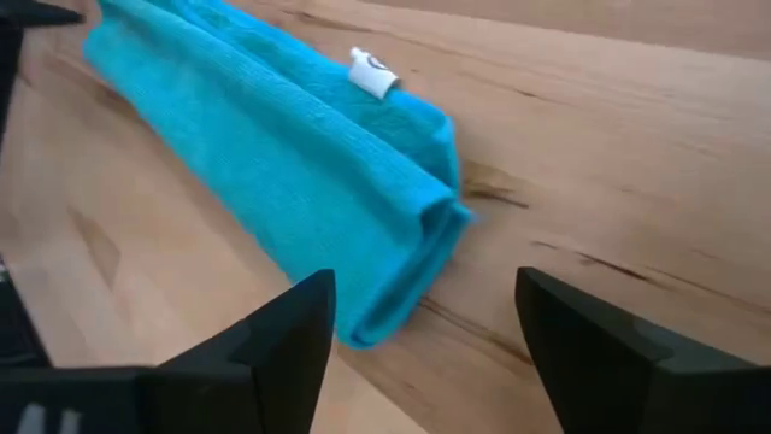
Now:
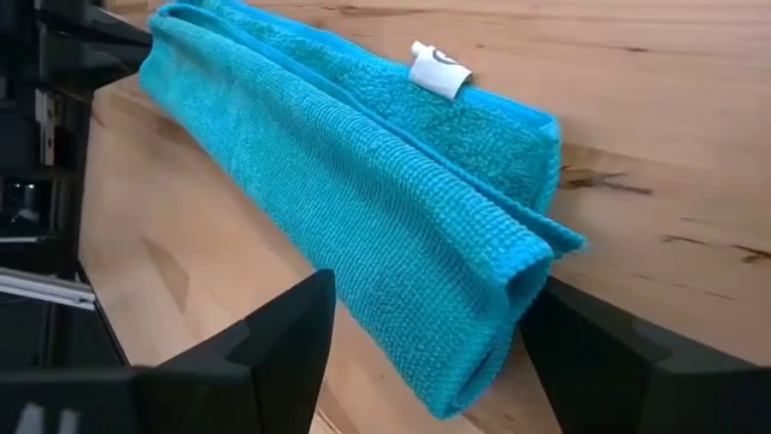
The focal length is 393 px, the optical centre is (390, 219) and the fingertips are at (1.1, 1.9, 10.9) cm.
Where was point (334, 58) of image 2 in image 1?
[284, 53]
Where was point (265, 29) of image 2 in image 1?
[220, 18]
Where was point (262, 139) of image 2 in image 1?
[209, 112]
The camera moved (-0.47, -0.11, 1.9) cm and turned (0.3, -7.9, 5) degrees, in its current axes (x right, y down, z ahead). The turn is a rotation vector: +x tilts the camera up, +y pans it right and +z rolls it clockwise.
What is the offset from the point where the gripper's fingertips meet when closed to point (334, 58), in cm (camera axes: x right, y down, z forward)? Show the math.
Match in image 1: (284, 53)
Lens distortion: small
With the camera's turn undone = (284, 53) rotated by (-0.3, 7.9, -5) degrees = (327, 67)
Shift in y = 67 − 58 = 9 px, too small to triangulate
Depth by eye ≈ 15.2 cm
Right of the camera = (x − centre x) × depth / focal length = (334 − 390) × 15.2 / 393 = -2.2 cm
Down from the camera = (y − centre y) × depth / focal length = (58 − 219) × 15.2 / 393 = -6.2 cm
Offset = (right, down, depth) − fingertips = (-2.2, -6.2, 15.2) − (1.1, 1.9, 10.9) = (-3.3, -8.1, 4.3) cm
Is that point where the fingertips would close? no
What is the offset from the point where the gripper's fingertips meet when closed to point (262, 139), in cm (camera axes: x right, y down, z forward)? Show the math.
Match in image 1: (209, 112)
Lens distortion: small
With the camera's turn undone = (209, 112) rotated by (-0.3, 7.9, -5) degrees = (263, 133)
Shift in y = 133 − 139 = -6 px, too small to triangulate
Depth by eye ≈ 16.5 cm
Right of the camera = (x − centre x) × depth / focal length = (262 − 390) × 16.5 / 393 = -5.4 cm
Down from the camera = (y − centre y) × depth / focal length = (139 − 219) × 16.5 / 393 = -3.4 cm
Offset = (right, down, depth) − fingertips = (-5.4, -3.4, 16.5) − (1.1, 1.9, 10.9) = (-6.5, -5.3, 5.6) cm
Is that point where the fingertips would close? no
